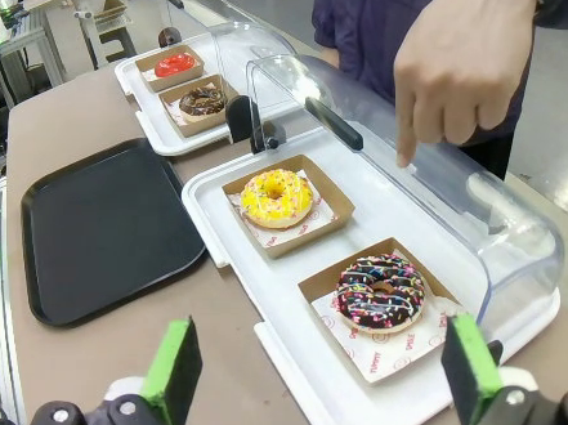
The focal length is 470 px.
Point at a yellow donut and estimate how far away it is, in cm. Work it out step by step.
Pixel: (278, 196)
Opposite edges: (241, 199), (312, 199)
Size in the image = 312 - 241 = 71 px
Real size ≈ 8.9 cm
Distance = focal length × real size / size in the image = 470 × 8.9 / 71 = 58.9 cm
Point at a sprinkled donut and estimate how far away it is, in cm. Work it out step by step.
Pixel: (381, 290)
Opposite edges: (336, 294), (424, 294)
Size in the image = 424 - 336 = 88 px
Real size ≈ 8.8 cm
Distance = focal length × real size / size in the image = 470 × 8.8 / 88 = 47.0 cm
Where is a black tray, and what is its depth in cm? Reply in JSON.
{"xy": [110, 232], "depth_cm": 63.2}
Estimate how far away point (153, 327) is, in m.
0.503
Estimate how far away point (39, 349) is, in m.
0.495
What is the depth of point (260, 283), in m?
0.529
